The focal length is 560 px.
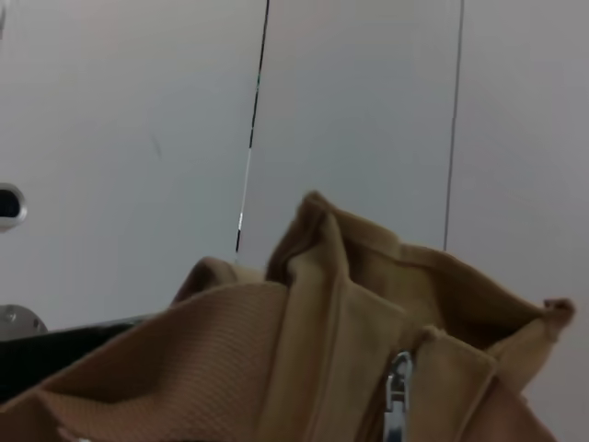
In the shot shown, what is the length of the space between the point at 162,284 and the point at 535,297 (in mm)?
526

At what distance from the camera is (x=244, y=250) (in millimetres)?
896

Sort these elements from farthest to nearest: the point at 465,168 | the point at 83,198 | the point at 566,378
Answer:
1. the point at 83,198
2. the point at 465,168
3. the point at 566,378

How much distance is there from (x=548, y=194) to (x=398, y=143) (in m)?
0.209

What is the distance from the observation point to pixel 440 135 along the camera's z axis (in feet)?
2.234

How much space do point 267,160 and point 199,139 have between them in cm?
11.3

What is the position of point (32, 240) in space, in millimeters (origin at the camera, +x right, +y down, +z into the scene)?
(-348, 24, 730)

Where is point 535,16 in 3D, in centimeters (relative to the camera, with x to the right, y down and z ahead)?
(26.1, -23.0, 62.6)

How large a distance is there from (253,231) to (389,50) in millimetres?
341

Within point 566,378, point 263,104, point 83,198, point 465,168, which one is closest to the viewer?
point 566,378

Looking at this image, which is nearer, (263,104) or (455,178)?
(455,178)

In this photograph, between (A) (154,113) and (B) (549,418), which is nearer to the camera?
(B) (549,418)

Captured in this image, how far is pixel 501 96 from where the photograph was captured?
63.6cm

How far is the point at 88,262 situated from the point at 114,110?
0.221 m

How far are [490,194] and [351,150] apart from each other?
22.1cm

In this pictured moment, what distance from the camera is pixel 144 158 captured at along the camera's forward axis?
0.831 meters

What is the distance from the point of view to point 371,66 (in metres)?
0.785

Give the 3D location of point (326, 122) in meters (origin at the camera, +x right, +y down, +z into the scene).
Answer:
(0.038, -0.147, 0.824)

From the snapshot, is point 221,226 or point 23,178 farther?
point 221,226

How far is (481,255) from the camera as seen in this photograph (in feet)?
2.016

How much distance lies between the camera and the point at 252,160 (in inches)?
36.59

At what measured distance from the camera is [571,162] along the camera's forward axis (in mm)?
567

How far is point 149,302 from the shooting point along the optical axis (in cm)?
83.1
